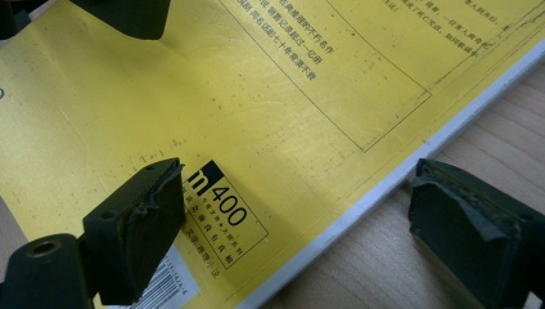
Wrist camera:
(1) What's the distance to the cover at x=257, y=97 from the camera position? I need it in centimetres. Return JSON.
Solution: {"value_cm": 11.5}
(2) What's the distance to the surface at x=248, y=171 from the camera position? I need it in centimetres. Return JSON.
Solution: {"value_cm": 10.2}
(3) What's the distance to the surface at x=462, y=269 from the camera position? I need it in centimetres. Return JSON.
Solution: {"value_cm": 6.6}
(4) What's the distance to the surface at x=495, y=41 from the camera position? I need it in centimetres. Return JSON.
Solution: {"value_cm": 11.3}
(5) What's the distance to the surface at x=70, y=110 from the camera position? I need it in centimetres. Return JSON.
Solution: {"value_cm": 14.6}
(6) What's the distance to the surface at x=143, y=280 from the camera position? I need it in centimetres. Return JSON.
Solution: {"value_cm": 6.6}
